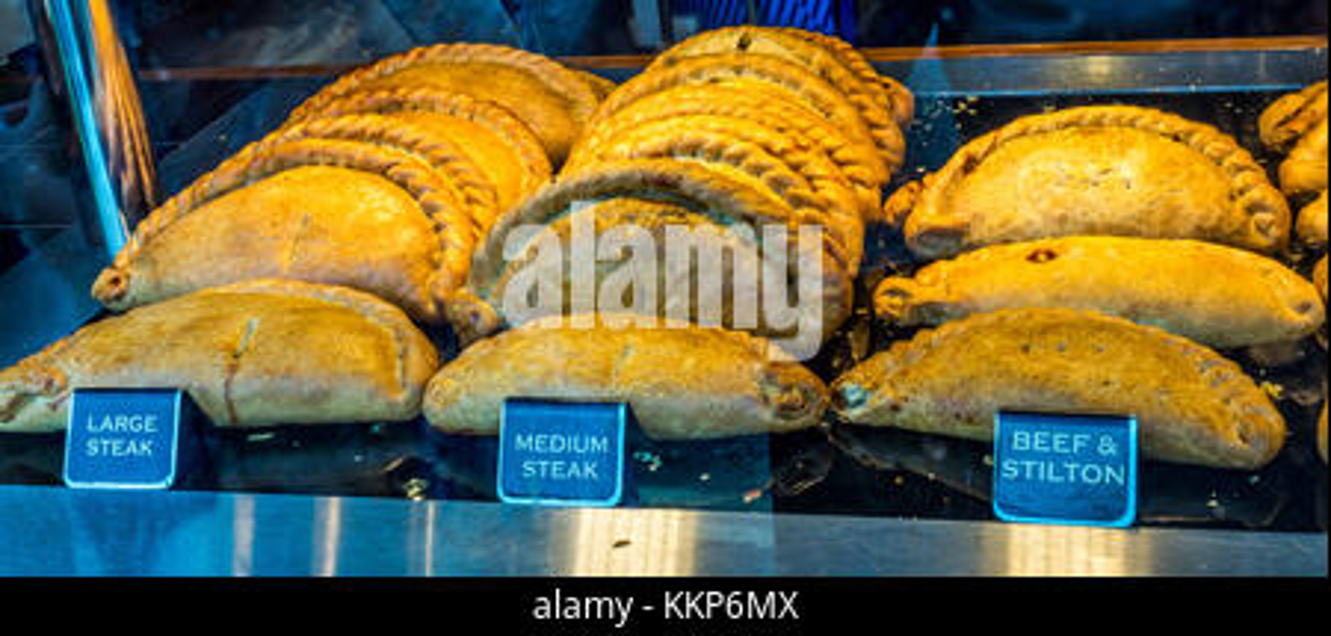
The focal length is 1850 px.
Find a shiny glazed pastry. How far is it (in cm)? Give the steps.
Position in the image: (1069, 380)
Endpoints: (838, 380), (1276, 409)
Apparent span = √((1276 - 838)² + (409 - 380)²) = 439 px
True span ≈ 19.5 cm
Depth = focal length · true span / apparent span = 1850 · 19.5 / 439 = 82.2 cm
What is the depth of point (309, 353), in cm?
88.8
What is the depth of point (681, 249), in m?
0.895
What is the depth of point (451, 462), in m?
0.866
